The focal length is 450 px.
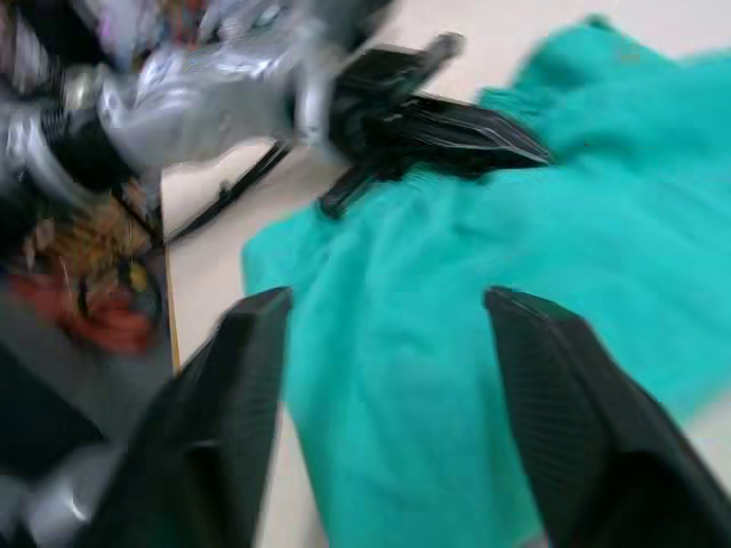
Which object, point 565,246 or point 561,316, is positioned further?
point 565,246

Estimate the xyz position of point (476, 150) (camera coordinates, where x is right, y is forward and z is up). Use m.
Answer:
(0.049, 0.200, 0.053)

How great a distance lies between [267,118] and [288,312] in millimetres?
174

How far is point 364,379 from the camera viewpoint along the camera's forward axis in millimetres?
154

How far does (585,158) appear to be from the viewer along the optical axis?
0.183 m

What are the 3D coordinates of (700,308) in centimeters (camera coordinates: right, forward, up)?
(9.4, 12.4, -1.1)

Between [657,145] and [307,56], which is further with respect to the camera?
[307,56]

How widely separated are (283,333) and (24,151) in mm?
245

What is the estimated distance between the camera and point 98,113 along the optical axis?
247mm

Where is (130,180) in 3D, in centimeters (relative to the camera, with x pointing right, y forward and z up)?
(-14.7, 28.0, 5.5)

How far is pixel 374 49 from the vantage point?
9.27 inches

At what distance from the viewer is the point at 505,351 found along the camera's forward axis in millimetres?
96

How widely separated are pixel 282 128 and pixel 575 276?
178 mm

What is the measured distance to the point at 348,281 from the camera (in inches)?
7.46

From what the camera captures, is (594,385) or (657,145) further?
(657,145)

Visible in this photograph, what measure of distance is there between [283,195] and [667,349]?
0.232 meters

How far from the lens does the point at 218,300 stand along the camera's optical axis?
0.250 m

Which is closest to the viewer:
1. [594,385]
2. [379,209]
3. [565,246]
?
[594,385]

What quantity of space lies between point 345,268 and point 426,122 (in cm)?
8.3

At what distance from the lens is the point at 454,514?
117 mm

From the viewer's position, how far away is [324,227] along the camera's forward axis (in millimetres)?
226

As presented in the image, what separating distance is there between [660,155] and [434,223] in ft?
0.289

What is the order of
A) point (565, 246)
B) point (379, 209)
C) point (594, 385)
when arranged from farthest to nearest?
point (379, 209) > point (565, 246) > point (594, 385)
